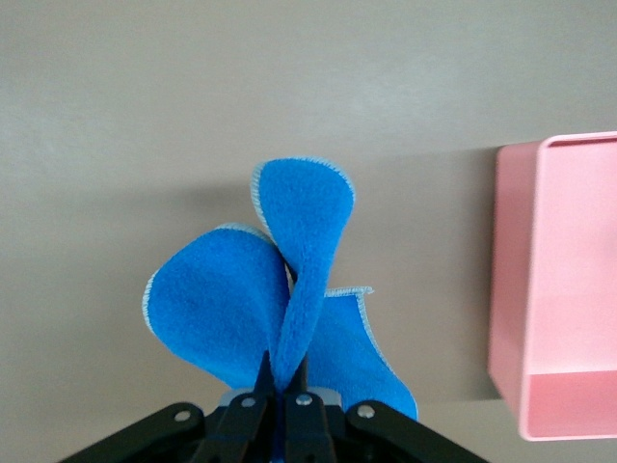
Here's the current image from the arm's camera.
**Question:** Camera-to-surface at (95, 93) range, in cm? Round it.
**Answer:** Approximately 42 cm

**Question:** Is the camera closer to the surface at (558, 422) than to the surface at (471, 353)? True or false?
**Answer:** True

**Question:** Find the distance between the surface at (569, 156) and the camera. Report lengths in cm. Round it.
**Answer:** Approximately 42 cm

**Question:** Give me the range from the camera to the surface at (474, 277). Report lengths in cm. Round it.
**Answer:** Approximately 46 cm

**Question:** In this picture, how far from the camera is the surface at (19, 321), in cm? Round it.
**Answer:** Approximately 49 cm

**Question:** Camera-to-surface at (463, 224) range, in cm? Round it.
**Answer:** Approximately 45 cm

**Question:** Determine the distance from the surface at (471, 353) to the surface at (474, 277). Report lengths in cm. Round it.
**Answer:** Approximately 11 cm

